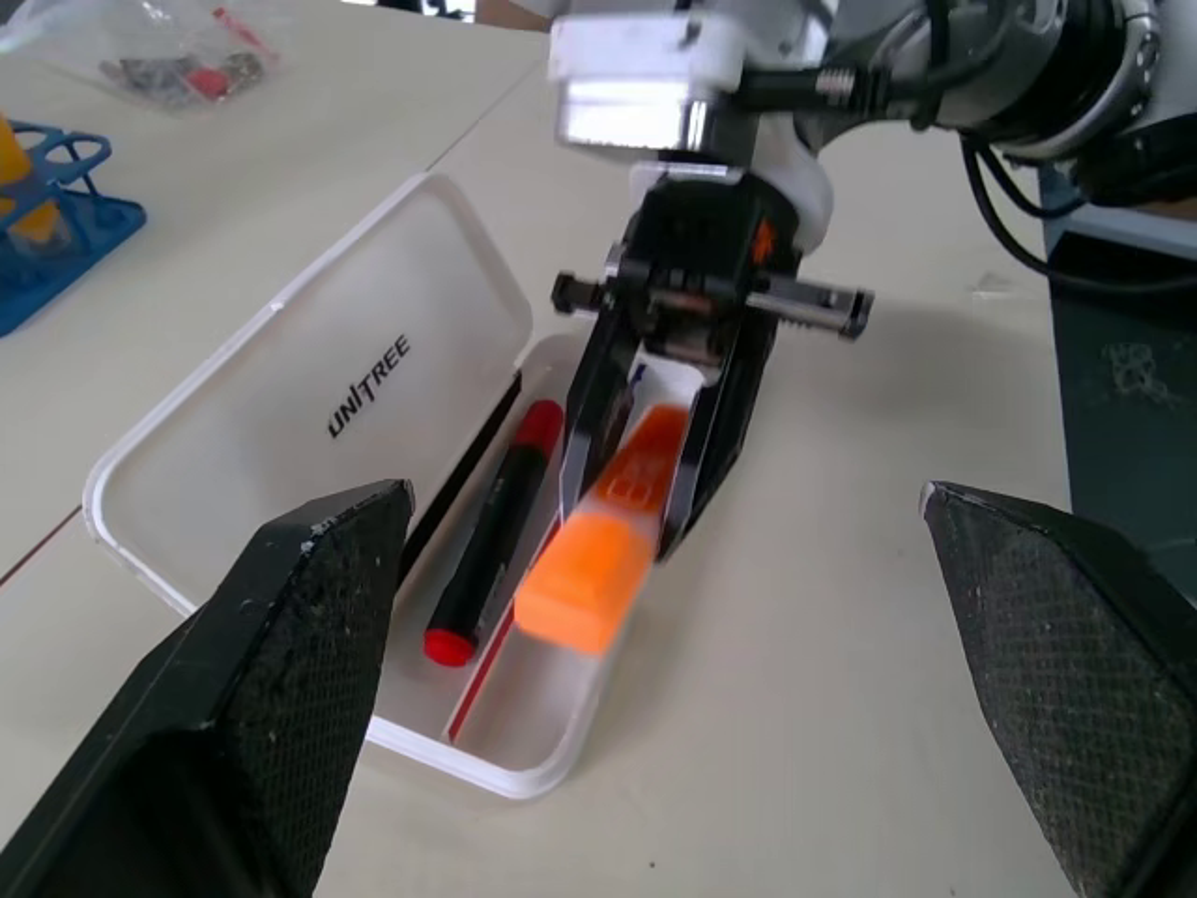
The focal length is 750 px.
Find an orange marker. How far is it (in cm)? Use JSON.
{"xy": [575, 599], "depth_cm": 19.4}
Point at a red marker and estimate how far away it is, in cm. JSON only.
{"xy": [451, 637], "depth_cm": 24.6}
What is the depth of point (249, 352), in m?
0.231
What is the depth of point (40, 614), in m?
0.264
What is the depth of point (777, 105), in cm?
18.4
